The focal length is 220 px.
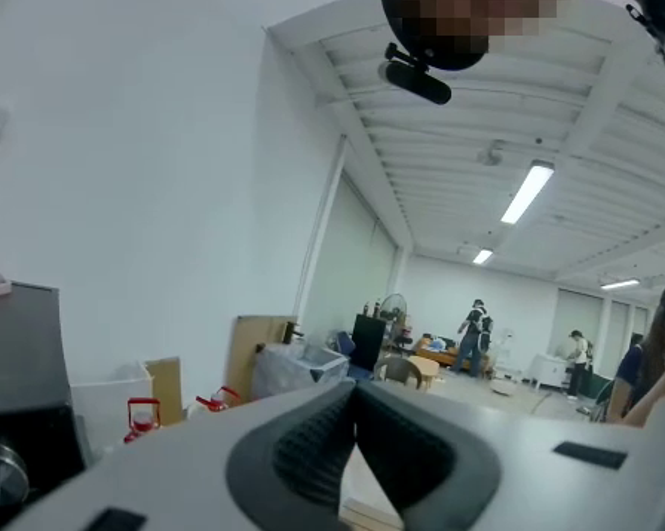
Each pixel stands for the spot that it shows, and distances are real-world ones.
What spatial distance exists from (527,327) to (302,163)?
19.385 ft

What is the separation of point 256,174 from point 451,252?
16.484 ft

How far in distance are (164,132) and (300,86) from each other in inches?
39.56

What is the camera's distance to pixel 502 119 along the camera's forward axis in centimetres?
126.9

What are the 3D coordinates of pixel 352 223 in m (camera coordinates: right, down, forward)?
(0.253, -0.545, 2.829)

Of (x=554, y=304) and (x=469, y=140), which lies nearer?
(x=469, y=140)

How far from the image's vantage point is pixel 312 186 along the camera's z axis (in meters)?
1.70

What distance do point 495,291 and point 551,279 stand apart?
4.960ft

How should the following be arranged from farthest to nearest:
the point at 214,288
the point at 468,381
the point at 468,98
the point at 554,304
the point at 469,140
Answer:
the point at 554,304, the point at 468,381, the point at 469,140, the point at 468,98, the point at 214,288

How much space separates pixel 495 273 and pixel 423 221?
263.4 cm

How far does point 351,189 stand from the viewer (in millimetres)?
2616

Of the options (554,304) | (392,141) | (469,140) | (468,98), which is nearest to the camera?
(468,98)

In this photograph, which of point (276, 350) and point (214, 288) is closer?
point (214, 288)

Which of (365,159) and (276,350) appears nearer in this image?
(276,350)

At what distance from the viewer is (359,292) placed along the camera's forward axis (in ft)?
11.57

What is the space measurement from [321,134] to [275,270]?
1.13 metres

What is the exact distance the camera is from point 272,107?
1177mm

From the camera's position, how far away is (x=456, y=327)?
4763mm

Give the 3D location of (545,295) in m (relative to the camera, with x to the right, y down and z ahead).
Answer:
(5.164, 0.704, 4.050)

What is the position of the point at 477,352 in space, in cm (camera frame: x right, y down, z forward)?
(286.0, 172.9, 372.6)

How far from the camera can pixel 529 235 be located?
282.0cm

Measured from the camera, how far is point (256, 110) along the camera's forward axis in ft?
3.57

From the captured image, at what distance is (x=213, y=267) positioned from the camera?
1.09 meters
